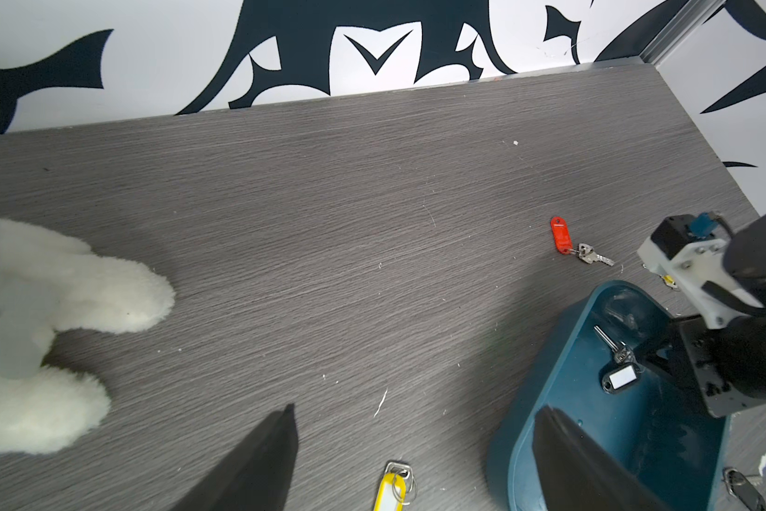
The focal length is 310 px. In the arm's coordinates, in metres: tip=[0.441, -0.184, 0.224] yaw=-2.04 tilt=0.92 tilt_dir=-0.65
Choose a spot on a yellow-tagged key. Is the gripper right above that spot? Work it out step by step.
Yellow-tagged key: pixel (390, 501)
Spot straight below the gripper: (356, 415)
Offset right in the picture ~ 0.032 m
Offset up in the picture ~ -0.061 m
Picture right, in the arm's axes = (cos(yaw), sin(yaw)) = (cos(-2.04), sin(-2.04)) = (-0.452, -0.892)
Picture up, in the arm's axes = (-sin(yaw), cos(yaw)) = (0.892, -0.452)
Move = offset right * picture right + offset up * picture up = 0.032 * (-0.452, -0.892) + (-0.061) * (0.892, -0.452) = (-0.069, -0.001) m
New position = tip + move = (0.441, -0.184) + (-0.069, -0.001) = (0.372, -0.185) m
Length of the move = sqrt((-0.069)**2 + (-0.001)**2) = 0.069 m
Lined up (within 0.02 m)? 0.069 >= 0.02, so no
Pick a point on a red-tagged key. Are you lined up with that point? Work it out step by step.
Red-tagged key: pixel (557, 223)
Spot straight below the gripper: (356, 415)
Offset right in the picture ~ 0.251 m
Offset up in the picture ~ 0.214 m
Picture right, in the arm's axes = (cos(yaw), sin(yaw)) = (cos(-2.04), sin(-2.04)) = (-0.452, -0.892)
Picture up, in the arm's axes = (-sin(yaw), cos(yaw)) = (0.892, -0.452)
Move = offset right * picture right + offset up * picture up = 0.251 * (-0.452, -0.892) + 0.214 * (0.892, -0.452) = (0.077, -0.321) m
New position = tip + move = (0.441, -0.184) + (0.077, -0.321) = (0.518, -0.505) m
Length of the move = sqrt(0.077**2 + (-0.321)**2) = 0.330 m
Lined up (within 0.02 m)? 0.330 >= 0.02, so no
